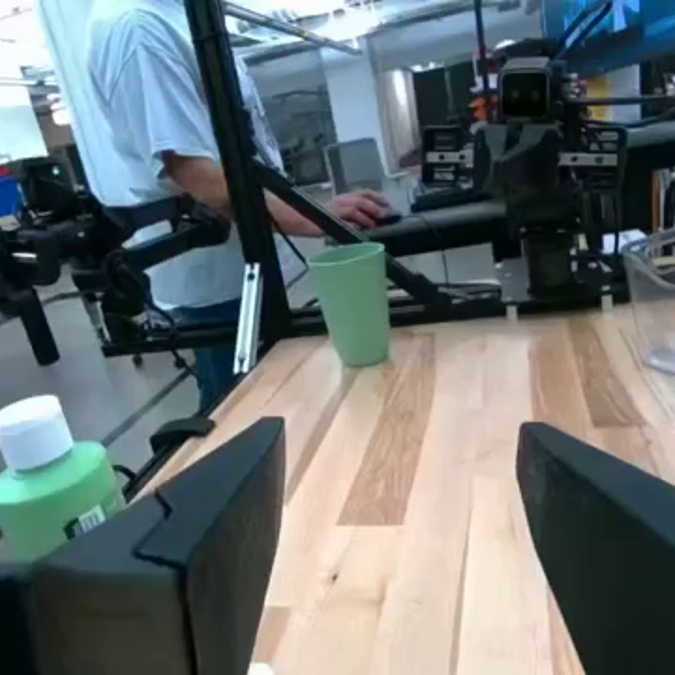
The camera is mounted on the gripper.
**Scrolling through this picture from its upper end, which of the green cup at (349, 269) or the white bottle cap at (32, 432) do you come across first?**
the green cup

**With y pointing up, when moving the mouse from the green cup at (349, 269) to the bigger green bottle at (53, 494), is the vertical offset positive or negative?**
negative

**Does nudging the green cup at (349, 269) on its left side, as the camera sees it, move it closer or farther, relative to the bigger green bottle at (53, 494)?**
farther

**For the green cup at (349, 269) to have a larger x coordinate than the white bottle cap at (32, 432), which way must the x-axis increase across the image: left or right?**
right

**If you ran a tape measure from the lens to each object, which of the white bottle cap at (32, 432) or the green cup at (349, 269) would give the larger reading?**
the green cup

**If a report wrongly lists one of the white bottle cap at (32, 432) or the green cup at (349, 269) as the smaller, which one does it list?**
the green cup

